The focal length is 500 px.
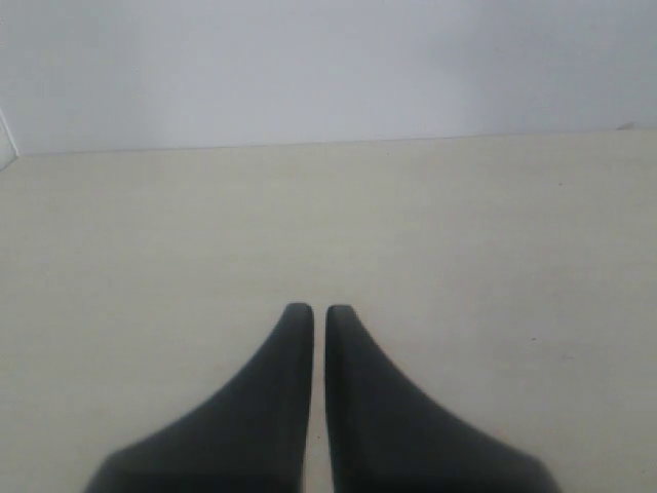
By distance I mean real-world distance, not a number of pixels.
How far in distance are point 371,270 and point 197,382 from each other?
166mm

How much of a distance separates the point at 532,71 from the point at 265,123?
32.4cm

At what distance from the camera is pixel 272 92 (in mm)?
610

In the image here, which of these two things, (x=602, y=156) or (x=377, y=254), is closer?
(x=377, y=254)

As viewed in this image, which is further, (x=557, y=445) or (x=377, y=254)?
(x=377, y=254)

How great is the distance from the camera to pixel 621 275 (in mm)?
405

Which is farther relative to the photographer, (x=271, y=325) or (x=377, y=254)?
(x=377, y=254)

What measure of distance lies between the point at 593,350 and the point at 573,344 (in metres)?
0.013

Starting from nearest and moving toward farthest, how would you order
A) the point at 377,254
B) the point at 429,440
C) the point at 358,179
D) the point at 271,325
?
the point at 429,440 → the point at 271,325 → the point at 377,254 → the point at 358,179

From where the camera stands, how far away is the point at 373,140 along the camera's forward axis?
0.648 m

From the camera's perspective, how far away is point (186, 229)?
0.494 metres

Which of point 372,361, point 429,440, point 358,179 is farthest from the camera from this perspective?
point 358,179

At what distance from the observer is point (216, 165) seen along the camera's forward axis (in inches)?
24.13

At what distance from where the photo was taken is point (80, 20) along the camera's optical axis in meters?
0.563

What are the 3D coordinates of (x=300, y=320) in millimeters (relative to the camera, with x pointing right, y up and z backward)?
(-5, -20, -105)

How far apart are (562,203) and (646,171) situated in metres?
0.128

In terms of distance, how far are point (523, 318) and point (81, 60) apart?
54.3 centimetres

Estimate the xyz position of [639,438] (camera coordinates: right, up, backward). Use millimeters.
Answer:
(176, -121, -287)

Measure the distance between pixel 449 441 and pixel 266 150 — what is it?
60.0cm

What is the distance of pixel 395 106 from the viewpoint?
621 mm

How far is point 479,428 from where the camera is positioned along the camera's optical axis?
29.6 cm

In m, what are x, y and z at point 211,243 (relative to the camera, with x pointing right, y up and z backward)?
(-0.107, -0.019, -0.471)

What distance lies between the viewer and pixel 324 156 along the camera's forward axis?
62.1 cm
